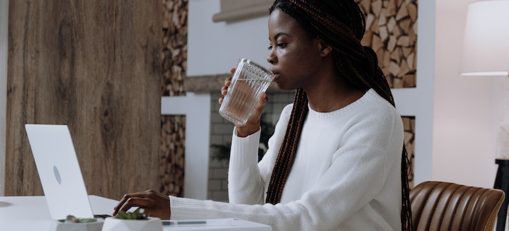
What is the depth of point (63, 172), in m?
1.225
